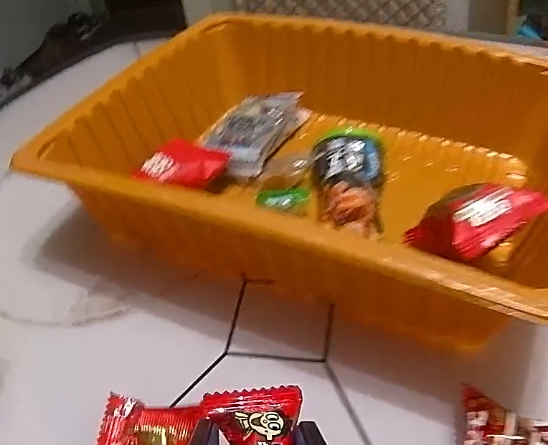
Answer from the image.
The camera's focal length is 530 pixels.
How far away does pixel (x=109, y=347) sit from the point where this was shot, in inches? Maybe 9.7 in.
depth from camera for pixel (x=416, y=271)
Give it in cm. 17.4 cm.
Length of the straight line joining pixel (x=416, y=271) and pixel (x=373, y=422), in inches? Around 2.8 in, point to point.
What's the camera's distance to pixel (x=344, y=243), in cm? I'd estimate 18.7 cm.
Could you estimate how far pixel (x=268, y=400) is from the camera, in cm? The camera is 13.8 cm from pixel (x=268, y=400).
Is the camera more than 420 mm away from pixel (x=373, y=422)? Nope
